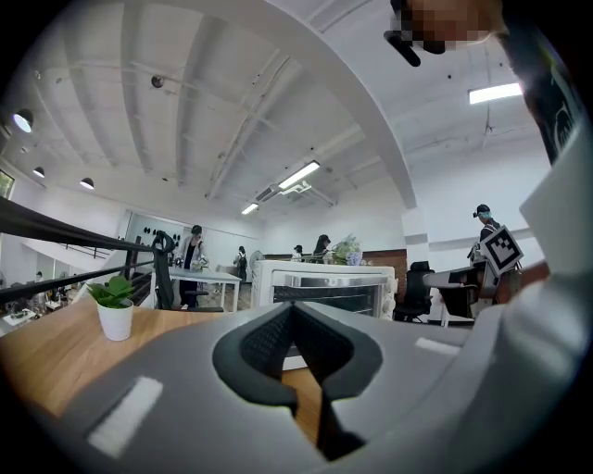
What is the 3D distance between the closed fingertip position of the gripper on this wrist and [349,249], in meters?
0.323

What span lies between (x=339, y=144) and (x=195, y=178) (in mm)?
4743

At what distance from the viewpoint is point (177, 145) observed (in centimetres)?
255.7

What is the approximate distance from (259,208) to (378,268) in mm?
5562

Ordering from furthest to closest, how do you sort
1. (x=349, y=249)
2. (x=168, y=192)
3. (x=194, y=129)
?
(x=168, y=192) → (x=194, y=129) → (x=349, y=249)

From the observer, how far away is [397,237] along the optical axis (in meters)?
2.528

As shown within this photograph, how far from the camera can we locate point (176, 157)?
2.927 metres

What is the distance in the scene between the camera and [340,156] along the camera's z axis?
2760mm

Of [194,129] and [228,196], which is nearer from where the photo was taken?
[194,129]

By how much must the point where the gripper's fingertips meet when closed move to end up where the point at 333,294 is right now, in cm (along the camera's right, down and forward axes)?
(9.9, 10.9, 23.7)

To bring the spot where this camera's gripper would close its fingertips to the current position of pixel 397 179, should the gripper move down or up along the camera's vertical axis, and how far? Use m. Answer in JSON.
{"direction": "up", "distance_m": 0.782}

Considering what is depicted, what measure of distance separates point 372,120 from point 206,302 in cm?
417.6

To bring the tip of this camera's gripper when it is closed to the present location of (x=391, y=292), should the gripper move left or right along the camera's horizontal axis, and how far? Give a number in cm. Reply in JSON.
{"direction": "right", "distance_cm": 30.9}

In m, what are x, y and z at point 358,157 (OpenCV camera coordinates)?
(1.432, -1.687, 2.687)

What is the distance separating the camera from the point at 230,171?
12.503 ft

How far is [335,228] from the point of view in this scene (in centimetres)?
375.4

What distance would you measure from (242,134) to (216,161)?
1.282 metres

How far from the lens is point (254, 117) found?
1907 millimetres

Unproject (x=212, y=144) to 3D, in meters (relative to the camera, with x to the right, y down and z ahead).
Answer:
(-2.001, -2.236, 2.851)

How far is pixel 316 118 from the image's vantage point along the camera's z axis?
2.077m

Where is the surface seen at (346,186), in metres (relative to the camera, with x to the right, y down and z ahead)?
(1.486, -1.319, 3.592)

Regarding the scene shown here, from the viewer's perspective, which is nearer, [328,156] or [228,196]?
[328,156]

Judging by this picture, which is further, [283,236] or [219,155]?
[283,236]

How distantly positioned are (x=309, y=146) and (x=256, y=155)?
1.334m

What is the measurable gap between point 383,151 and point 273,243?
5215 mm

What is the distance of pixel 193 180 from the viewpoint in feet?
14.380

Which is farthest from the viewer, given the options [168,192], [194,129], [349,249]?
[168,192]
